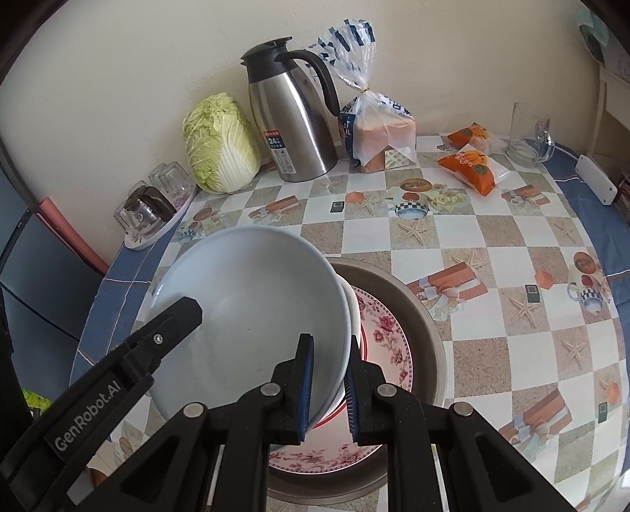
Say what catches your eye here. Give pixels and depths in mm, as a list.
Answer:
- floral plate (384, 335): 210 mm

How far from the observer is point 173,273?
13.6 centimetres

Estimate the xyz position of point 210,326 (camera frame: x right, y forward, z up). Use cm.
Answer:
(-6.8, 14.9, -4.5)

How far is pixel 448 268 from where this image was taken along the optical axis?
27.6 centimetres

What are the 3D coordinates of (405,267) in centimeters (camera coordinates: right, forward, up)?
(11.2, 29.5, -1.3)

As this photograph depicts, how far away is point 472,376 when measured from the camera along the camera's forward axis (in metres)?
0.194

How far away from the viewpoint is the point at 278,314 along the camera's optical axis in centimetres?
14.3

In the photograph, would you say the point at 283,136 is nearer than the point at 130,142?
Yes

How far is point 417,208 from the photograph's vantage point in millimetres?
348

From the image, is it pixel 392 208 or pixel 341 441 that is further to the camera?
pixel 392 208

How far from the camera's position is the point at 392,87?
414 millimetres

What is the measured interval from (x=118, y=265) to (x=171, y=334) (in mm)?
635

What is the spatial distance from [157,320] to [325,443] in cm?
16.7

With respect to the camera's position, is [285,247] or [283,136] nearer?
[285,247]

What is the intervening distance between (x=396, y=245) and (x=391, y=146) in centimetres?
17.4

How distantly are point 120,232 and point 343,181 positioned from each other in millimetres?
1109

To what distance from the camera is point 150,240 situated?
0.517 metres

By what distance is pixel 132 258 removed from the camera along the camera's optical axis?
0.527 m
